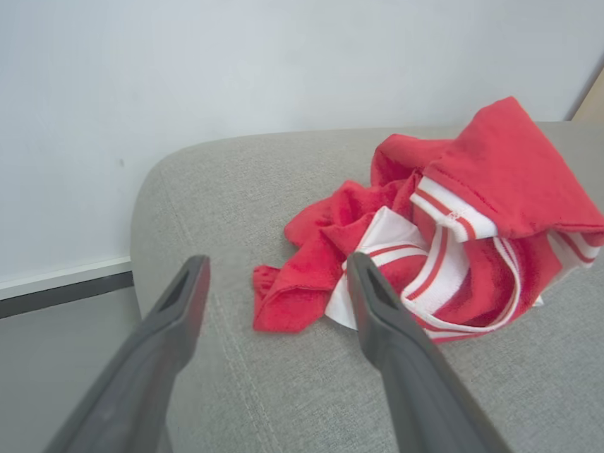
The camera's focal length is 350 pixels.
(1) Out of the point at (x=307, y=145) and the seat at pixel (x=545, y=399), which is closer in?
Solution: seat at pixel (x=545, y=399)
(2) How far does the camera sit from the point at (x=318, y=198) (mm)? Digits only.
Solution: 313
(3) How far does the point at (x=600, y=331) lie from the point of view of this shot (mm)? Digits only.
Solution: 214
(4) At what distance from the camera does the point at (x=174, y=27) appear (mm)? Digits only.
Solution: 411
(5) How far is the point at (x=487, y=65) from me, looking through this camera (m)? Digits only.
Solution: 0.717
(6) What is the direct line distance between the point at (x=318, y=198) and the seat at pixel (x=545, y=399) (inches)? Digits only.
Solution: 8.2
